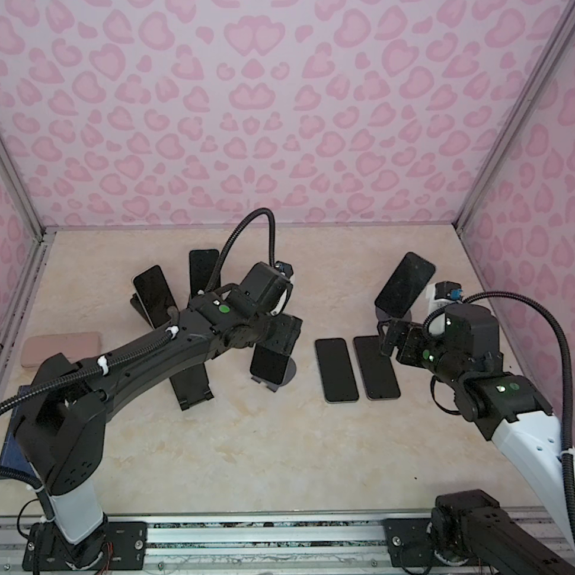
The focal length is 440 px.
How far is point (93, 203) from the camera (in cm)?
119.9
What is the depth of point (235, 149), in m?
1.08
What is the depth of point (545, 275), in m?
0.97
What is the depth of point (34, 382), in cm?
47.8
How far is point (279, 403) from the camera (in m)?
0.91
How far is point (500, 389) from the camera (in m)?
0.56
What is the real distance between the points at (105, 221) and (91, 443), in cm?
85.9
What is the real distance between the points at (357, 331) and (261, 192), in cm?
43.2
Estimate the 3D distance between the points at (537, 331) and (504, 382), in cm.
57.1
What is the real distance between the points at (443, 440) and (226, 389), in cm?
43.8
